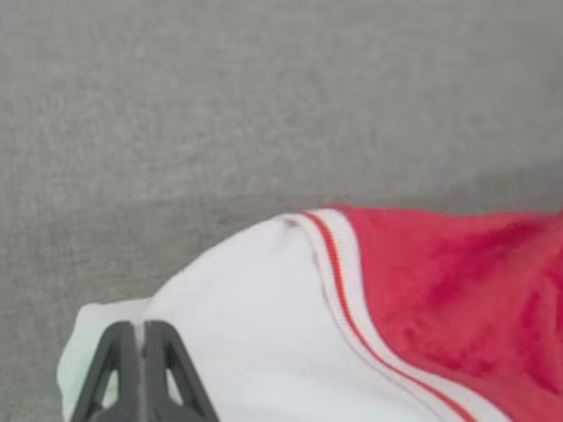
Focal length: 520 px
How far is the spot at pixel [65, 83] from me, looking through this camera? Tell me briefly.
The range from the camera to the spot at pixel [65, 83] is 214 millimetres.
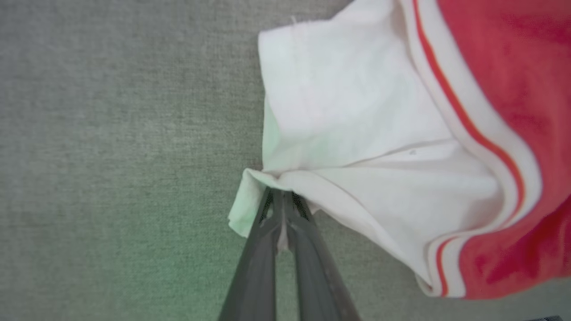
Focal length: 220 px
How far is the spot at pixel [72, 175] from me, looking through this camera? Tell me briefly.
The range from the camera to the spot at pixel [72, 175] is 87 millimetres.
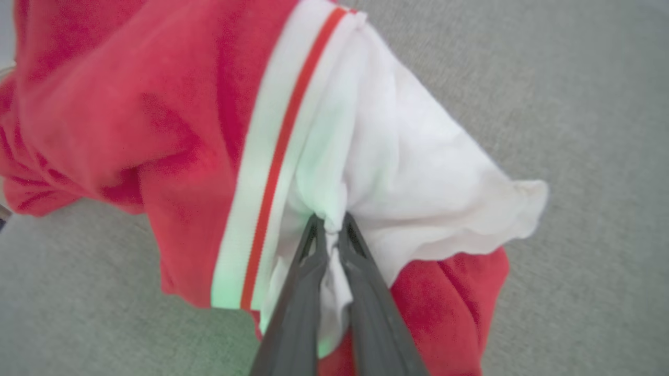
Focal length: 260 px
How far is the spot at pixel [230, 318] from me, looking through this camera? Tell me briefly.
The range from the camera to the spot at pixel [230, 318] is 127 millimetres.
